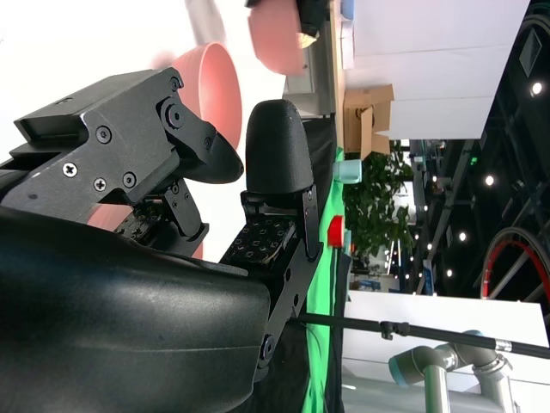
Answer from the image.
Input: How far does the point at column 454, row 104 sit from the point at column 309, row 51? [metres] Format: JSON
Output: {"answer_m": 1.06}
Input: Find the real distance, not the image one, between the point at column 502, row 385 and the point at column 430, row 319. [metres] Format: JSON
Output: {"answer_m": 0.62}
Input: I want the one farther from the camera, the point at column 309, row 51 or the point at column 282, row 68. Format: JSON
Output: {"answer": "point at column 309, row 51"}
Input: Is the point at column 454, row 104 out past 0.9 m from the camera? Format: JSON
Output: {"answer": true}
